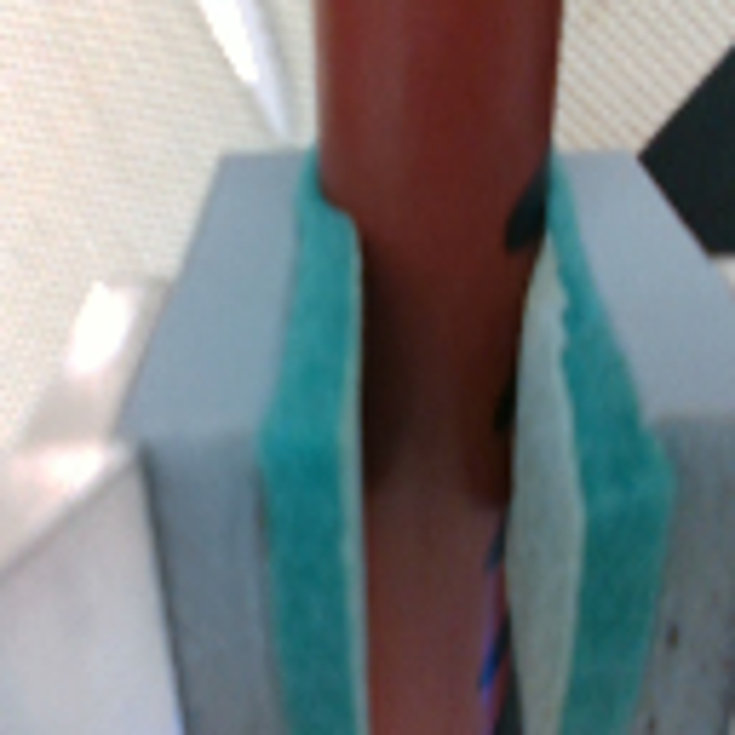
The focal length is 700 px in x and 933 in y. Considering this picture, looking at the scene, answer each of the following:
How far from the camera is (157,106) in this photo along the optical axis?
166 millimetres

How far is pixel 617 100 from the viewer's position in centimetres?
16.2

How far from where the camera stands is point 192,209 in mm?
172

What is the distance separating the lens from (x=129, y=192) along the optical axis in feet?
0.56

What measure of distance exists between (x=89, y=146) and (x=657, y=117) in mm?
133

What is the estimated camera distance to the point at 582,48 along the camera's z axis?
15.8 cm

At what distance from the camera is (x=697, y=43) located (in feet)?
0.51

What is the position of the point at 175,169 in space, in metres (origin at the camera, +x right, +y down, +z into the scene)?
(-0.046, -0.037, 0.170)

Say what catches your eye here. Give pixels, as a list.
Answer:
- reddish-brown sausage stick [433,261]

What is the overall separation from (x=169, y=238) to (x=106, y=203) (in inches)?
0.63

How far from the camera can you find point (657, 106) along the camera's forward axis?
0.16 metres

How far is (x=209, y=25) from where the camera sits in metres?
0.16

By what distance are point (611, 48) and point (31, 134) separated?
5.38 inches

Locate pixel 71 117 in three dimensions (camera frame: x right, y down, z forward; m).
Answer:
(-0.070, -0.046, 0.167)
